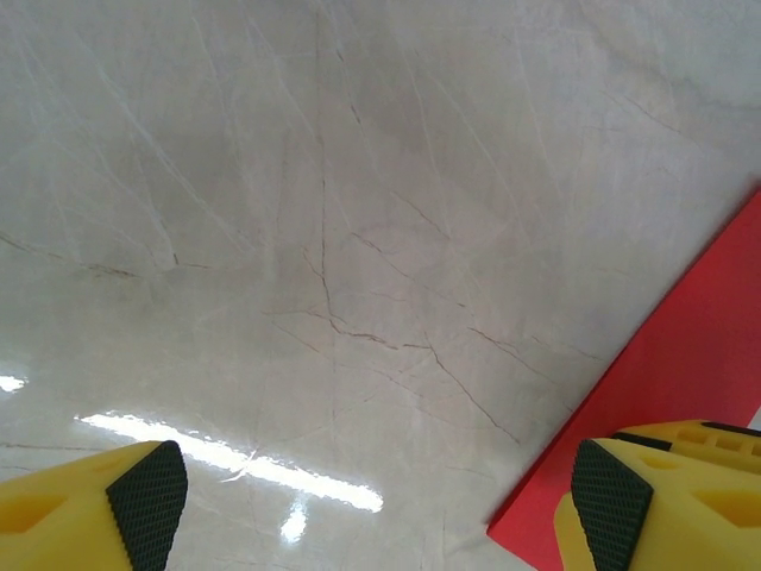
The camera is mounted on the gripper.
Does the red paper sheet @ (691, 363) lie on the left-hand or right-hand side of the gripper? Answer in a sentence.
In the photo, the red paper sheet @ (691, 363) is found to the right of the gripper.
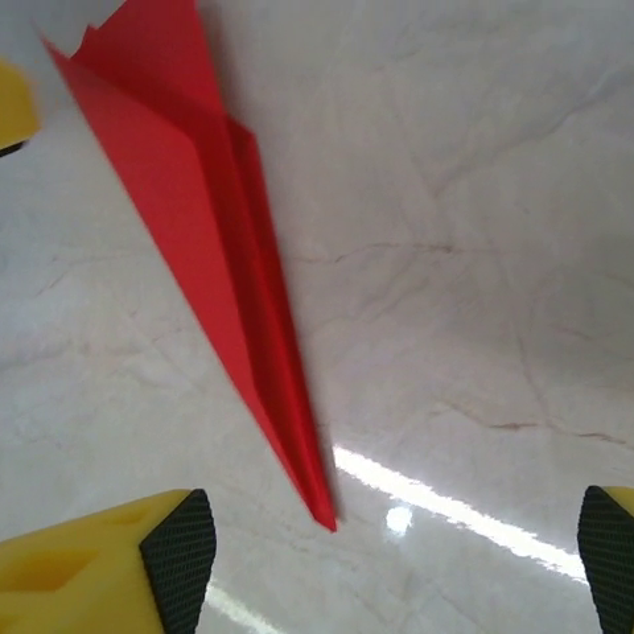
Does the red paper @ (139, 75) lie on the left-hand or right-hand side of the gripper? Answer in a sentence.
In the photo, the red paper @ (139, 75) is found to the left of the gripper.
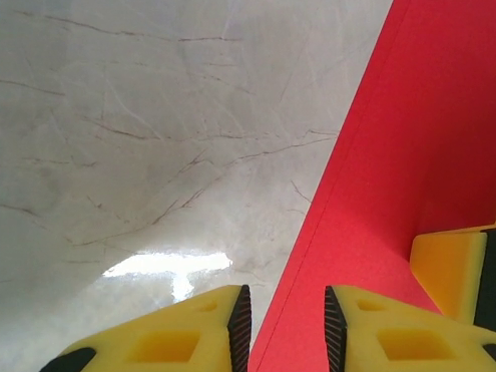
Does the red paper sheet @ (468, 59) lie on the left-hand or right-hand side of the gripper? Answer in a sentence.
In the photo, the red paper sheet @ (468, 59) is found to the right of the gripper.
